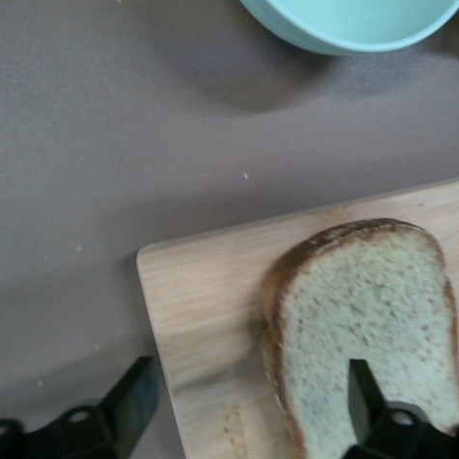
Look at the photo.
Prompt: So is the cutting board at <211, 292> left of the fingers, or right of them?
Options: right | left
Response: left

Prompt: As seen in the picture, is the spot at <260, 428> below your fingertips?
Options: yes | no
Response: yes

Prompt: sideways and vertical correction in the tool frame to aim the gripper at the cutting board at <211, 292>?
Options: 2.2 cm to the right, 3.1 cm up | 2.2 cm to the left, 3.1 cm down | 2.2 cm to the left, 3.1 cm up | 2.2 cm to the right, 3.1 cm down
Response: 2.2 cm to the left, 3.1 cm up

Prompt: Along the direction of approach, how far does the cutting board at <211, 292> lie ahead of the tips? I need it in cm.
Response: 1.9 cm

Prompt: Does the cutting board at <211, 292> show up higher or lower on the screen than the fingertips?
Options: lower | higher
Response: higher

